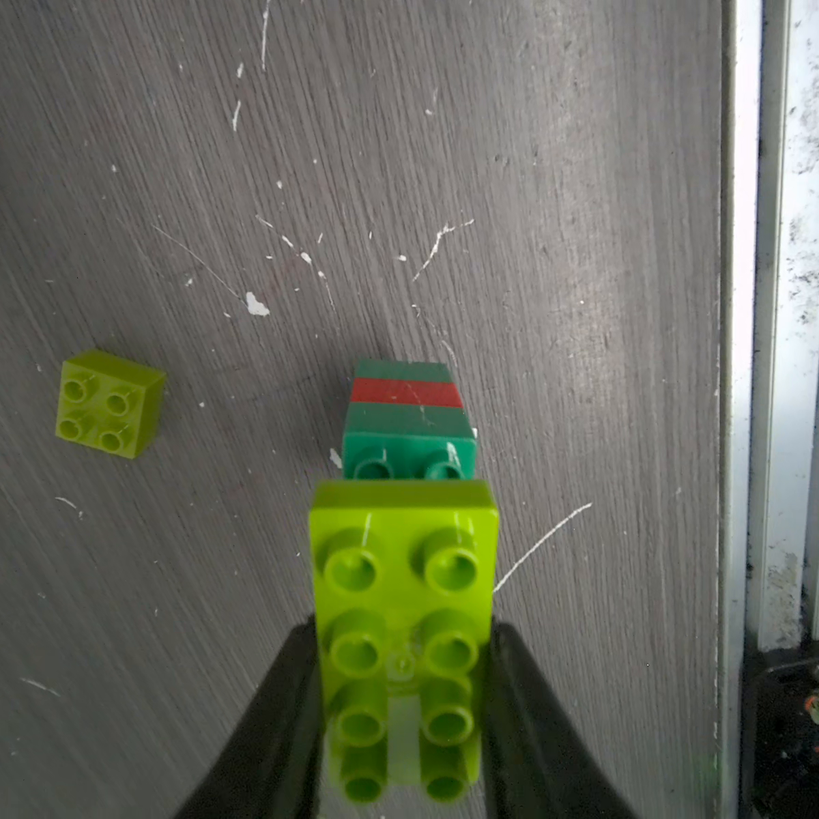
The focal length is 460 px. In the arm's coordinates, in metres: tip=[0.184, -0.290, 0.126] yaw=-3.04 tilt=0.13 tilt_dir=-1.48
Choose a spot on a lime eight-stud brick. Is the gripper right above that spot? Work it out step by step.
Lime eight-stud brick: at (404, 639)
Spot straight below the gripper: (394, 653)
Offset right in the image ≈ 0.002 m
Offset up in the image ≈ 0.018 m
Image right, in the arm's axes = (cos(yaw), sin(yaw)) = (cos(-3.04), sin(-3.04)) = (-0.995, -0.101)
Image up, in the arm's axes = (-sin(yaw), cos(yaw)) = (0.101, -0.995)
Move = offset right × image right + offset up × image up = 0.002 × (-0.995, -0.101) + 0.018 × (0.101, -0.995) = (0.000, -0.018) m
Goal = tip + move = (0.184, -0.290) + (0.000, -0.018) = (0.184, -0.308) m
Distance to move = √(0.000² + (-0.018)²) = 0.018 m
Lined up (within 0.02 m)? 0.018 < 0.02, so yes
